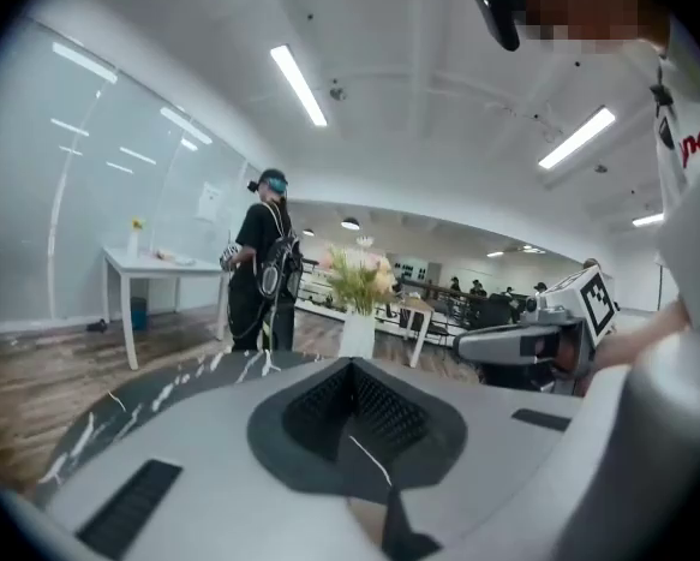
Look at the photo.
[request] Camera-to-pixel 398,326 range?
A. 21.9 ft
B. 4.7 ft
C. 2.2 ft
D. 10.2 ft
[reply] D.
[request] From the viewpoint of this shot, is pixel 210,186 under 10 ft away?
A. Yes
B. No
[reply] A.
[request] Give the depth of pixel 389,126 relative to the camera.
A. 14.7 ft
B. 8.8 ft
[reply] B.
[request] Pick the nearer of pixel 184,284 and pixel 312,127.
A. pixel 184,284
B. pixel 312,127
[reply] A.
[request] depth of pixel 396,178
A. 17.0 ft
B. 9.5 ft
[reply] B.
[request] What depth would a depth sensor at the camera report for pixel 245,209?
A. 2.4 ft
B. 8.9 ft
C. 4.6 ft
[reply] B.
